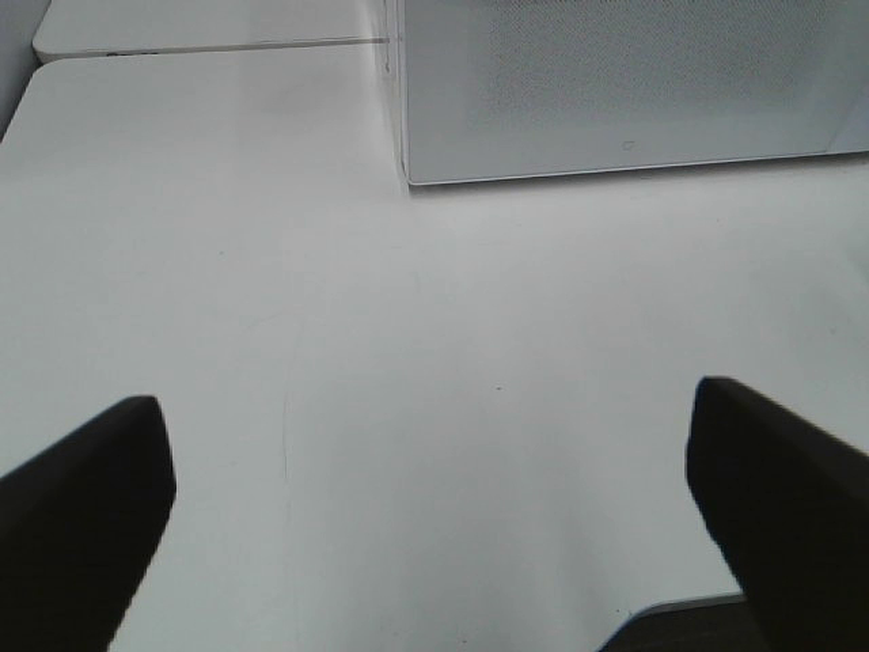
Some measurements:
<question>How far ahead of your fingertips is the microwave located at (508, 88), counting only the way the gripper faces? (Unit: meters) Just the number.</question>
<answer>0.407</answer>
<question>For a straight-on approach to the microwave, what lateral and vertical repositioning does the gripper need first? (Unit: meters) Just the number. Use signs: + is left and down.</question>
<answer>(-0.061, -0.040)</answer>
